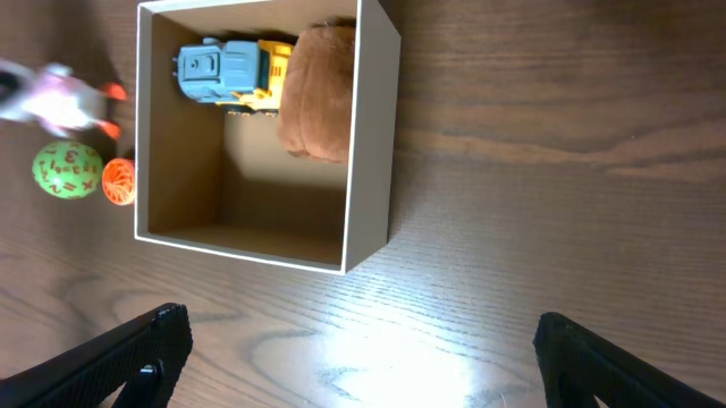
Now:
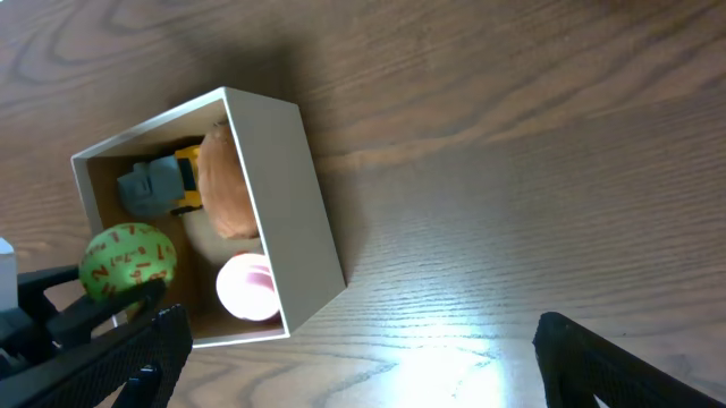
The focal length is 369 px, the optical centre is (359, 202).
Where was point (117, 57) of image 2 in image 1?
out of view
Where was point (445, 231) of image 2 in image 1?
[532, 249]
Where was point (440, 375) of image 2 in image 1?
[472, 388]
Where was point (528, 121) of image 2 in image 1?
[668, 165]
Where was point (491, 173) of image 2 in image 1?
[606, 206]
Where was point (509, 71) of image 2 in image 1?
[670, 107]
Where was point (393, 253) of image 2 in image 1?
[466, 253]
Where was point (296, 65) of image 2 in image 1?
[427, 20]
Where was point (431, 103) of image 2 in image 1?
[568, 112]
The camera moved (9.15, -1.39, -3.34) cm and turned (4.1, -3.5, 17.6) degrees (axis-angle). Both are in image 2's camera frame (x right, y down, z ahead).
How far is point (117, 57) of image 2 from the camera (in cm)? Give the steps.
Match in image 1: out of view, so can't triangulate
Estimated depth: about 43.8 cm
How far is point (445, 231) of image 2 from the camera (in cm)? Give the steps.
Match in image 1: (532, 249)
Lens distortion: small
Corrected for the turn = (532, 249) rotated by (-4.1, 3.5, -17.6) degrees = (572, 217)
Disparity in x = 572 - 445 = 127 px
Pixels from centre = 572 - 359 = 213 px
Depth = (focal length * move right - pixels from centre * move ahead) / disparity = (369 * 9.15 - 213 * (-3.34)) / 127 = (3376.35 - (-711.42)) / 127 = 4087.77 / 127 = 32.2 cm
